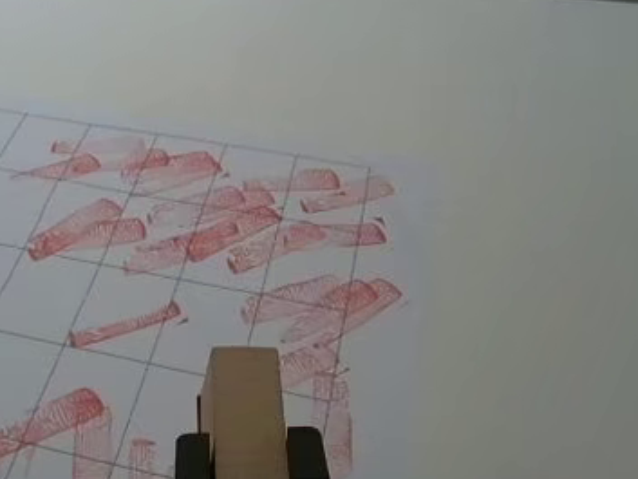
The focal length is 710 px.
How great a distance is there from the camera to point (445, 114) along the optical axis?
359mm

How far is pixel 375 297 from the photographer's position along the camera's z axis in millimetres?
288

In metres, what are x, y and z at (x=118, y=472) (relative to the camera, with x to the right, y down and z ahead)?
(-0.067, 0.079, 0.231)

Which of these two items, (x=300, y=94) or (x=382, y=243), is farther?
(x=300, y=94)

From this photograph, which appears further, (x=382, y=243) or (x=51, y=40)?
(x=51, y=40)

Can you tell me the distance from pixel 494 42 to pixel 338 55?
3.35 inches

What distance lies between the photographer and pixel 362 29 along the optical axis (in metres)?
0.393

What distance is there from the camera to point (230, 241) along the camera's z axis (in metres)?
0.296

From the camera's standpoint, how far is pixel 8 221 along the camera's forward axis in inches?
11.40

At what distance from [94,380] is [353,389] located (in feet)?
0.310

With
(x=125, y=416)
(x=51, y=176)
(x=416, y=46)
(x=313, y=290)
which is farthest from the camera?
(x=416, y=46)

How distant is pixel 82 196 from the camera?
0.991 ft

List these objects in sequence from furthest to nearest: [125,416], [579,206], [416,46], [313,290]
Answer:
1. [416,46]
2. [579,206]
3. [313,290]
4. [125,416]

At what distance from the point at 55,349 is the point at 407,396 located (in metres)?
0.131

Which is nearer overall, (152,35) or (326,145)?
(326,145)

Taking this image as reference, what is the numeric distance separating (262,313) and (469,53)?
19.6cm

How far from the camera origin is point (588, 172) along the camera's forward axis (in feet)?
1.129

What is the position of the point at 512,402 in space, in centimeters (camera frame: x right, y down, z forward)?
(6.9, 5.9, 26.6)

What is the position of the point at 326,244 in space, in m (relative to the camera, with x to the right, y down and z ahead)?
(0.002, 0.002, 0.300)

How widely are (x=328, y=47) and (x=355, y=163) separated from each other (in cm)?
8.3

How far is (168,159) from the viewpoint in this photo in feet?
1.056

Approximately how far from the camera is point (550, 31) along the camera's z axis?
40.7cm

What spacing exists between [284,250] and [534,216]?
112 mm
